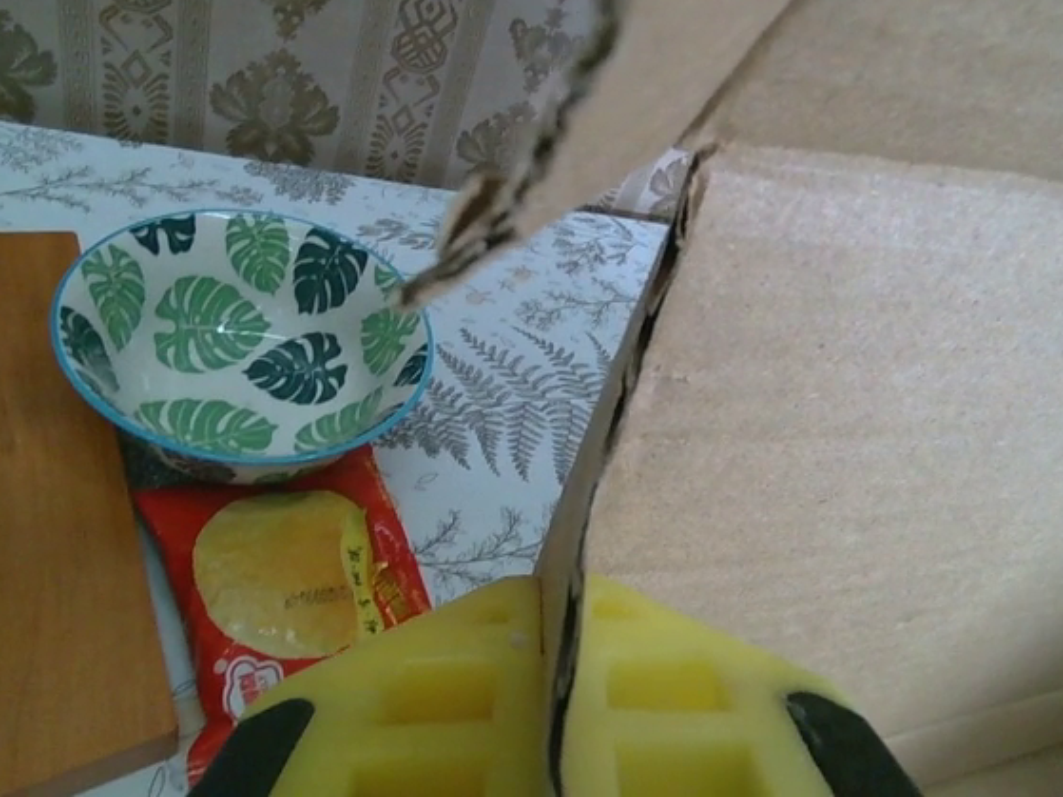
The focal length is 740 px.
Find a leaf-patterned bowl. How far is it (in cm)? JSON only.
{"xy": [236, 331], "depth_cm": 30.0}
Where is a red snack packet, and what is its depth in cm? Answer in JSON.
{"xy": [293, 588], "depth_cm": 22.3}
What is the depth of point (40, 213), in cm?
33.1
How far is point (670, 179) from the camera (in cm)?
52.1
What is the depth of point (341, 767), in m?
0.056
